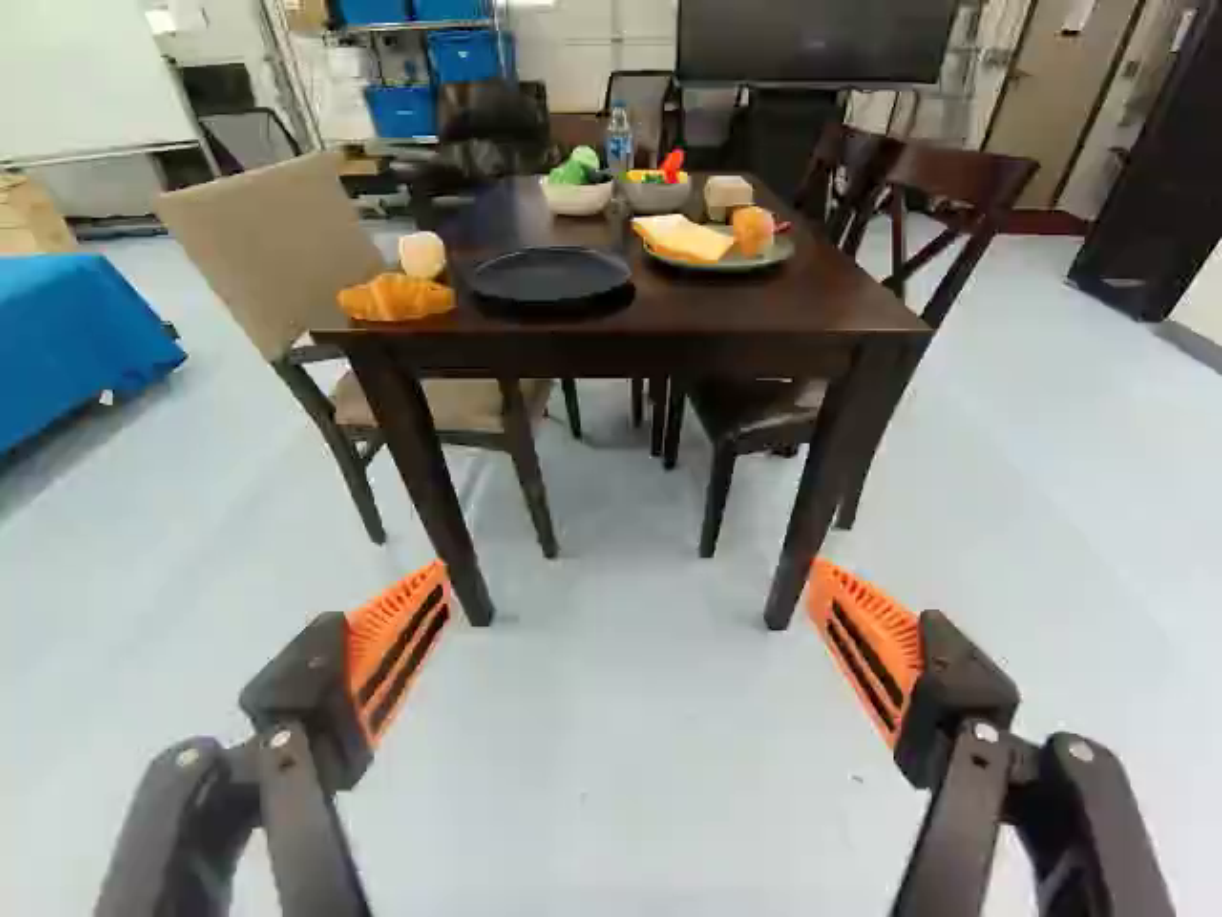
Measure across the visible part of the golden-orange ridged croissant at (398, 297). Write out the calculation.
True span: about 14.4 cm
Edges: (338, 297), (453, 297)
Span in the image = 453 - 338 = 115 px
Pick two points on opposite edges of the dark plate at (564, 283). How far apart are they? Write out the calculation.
True span: about 23.6 cm
Edges: (468, 283), (631, 283)
Span in the image = 631 - 468 = 163 px
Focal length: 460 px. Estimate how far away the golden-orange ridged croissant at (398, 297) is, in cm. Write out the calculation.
Depth = focal length * true span / span in the image = 460 * 14.4 / 115 = 57.6 cm
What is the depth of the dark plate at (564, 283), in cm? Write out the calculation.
Depth = focal length * true span / span in the image = 460 * 23.6 / 163 = 66.6 cm
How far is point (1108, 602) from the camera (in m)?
1.108
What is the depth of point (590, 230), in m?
0.930
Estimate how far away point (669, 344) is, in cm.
59.0
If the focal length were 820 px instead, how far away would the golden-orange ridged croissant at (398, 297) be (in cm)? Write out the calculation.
Depth = focal length * true span / span in the image = 820 * 14.4 / 115 = 102.7 cm
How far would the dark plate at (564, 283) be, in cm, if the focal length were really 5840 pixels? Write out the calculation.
Depth = focal length * true span / span in the image = 5840 * 23.6 / 163 = 845.5 cm
